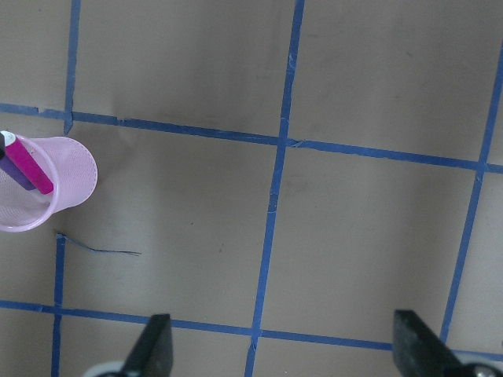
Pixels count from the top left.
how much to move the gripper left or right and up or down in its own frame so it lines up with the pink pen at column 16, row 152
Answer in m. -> You'd move 0.22 metres to the left and 0.07 metres up.
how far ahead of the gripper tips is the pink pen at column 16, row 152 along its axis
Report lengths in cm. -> 16 centimetres along the approach axis.
